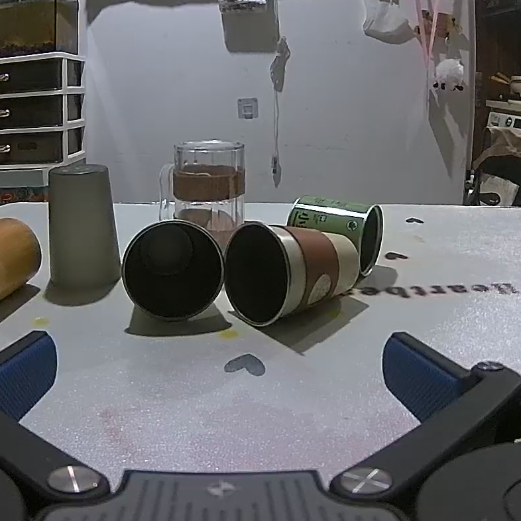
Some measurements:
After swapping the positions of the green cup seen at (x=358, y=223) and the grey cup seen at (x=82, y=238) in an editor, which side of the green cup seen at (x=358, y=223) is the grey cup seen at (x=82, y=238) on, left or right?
Right.
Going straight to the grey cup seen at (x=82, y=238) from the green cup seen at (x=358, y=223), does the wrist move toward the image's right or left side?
Left.
